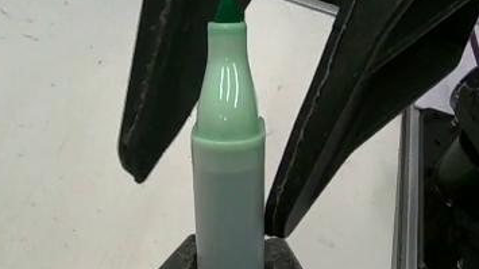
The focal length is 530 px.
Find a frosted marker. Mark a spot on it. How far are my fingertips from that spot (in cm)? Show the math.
Where the fingertips would meet: at (237, 250), depth ≈ 14.9 cm
Frosted marker: at (230, 127), depth ≈ 9.7 cm
Forward = object depth - fingertip depth = 9.7 - 14.9 = -5.2 cm
Right of the fingertips ≈ 0.0 cm
Down from the fingertips ≈ -2.8 cm
Distance = sqrt(forward^2 + right^2 + down^2) = sqrt((-5.2)^2 + 0.0^2 + (-2.8)^2) = 5.9 cm
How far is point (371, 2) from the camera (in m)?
0.098
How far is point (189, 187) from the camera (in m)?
0.437
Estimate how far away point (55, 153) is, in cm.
42.8
